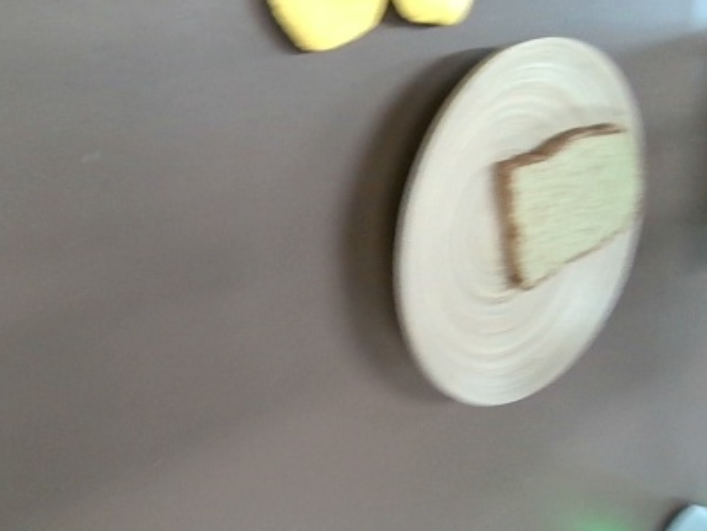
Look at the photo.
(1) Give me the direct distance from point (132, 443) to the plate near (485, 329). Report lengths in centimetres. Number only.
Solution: 32.2
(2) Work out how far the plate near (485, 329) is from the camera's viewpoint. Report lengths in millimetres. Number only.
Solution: 612
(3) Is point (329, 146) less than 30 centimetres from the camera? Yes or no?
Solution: No
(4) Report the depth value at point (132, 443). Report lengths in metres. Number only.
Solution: 0.427
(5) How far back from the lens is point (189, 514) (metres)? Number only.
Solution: 0.466
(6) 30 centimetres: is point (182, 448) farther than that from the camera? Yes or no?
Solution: Yes
